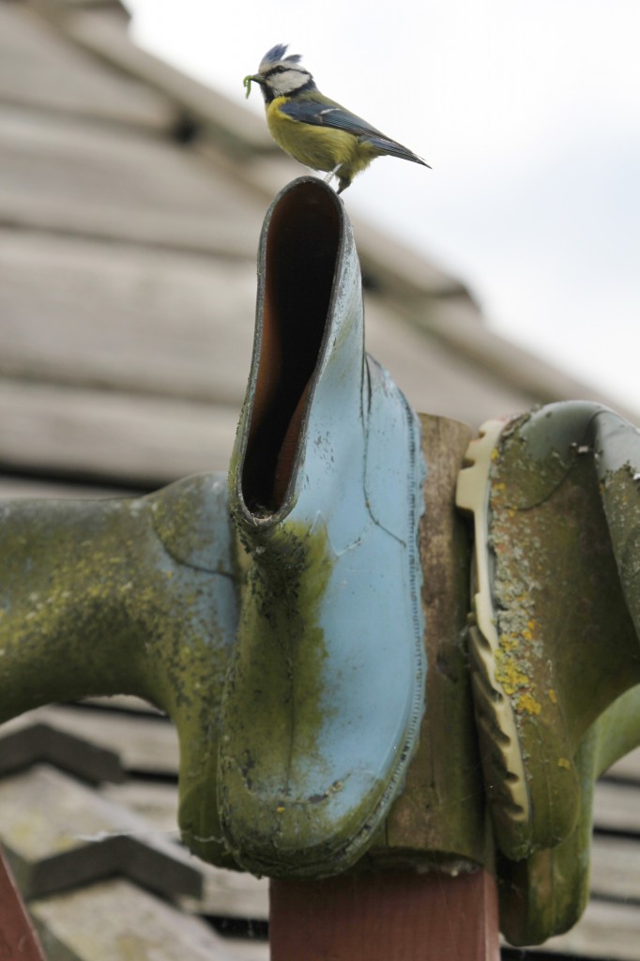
Which one is closer up, the blue tit bird or the light blue wellington boot?
=> the light blue wellington boot
The blue tit bird width in centimetres?
=> around 4cm
How long is the blue tit bird from one end to the other in centimetres?
=> around 11cm
